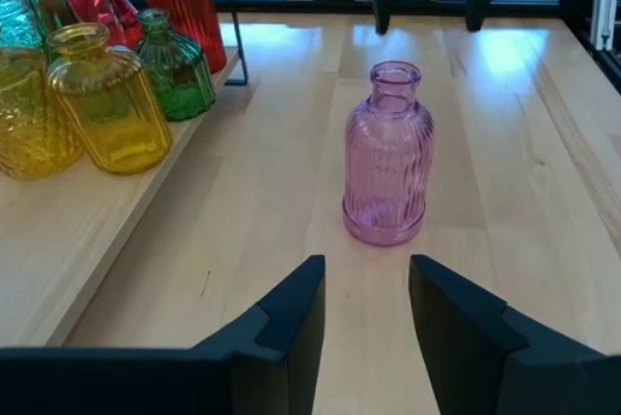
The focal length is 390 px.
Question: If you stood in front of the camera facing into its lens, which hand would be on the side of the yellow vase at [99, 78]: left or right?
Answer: right

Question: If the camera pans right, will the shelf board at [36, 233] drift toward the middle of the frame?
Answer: no

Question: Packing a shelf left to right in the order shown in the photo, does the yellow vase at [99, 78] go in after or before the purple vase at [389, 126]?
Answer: before

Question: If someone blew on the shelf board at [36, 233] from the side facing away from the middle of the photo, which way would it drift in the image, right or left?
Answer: right

